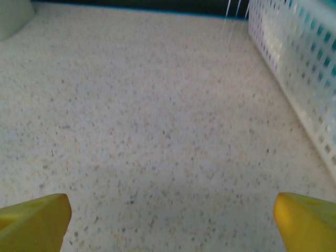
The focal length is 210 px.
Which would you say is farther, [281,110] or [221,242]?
[281,110]

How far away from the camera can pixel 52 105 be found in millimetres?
220

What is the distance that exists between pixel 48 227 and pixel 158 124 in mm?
141

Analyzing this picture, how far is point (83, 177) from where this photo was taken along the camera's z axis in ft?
0.557

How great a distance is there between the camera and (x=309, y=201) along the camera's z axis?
8.0cm

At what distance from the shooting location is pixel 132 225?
148 millimetres

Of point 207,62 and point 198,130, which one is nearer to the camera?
point 198,130

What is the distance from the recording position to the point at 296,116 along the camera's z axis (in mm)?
221

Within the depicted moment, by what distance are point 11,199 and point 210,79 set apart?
9.11 inches

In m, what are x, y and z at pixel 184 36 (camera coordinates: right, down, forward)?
(0.025, -0.144, 0.323)

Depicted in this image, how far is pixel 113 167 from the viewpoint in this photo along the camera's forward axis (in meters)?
0.176

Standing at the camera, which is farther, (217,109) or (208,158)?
(217,109)

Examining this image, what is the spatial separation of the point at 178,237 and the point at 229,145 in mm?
94

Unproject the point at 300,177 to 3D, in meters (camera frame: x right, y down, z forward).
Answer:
(0.114, 0.043, 0.176)

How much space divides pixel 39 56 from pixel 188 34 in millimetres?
221

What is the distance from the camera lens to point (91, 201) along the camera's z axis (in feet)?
0.517

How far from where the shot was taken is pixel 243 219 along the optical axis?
153 mm
